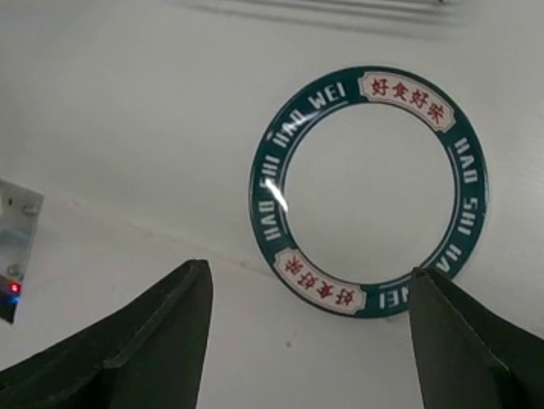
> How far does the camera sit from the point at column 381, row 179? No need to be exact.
43 cm
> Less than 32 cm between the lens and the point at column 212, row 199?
no
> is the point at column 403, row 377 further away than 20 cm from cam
yes
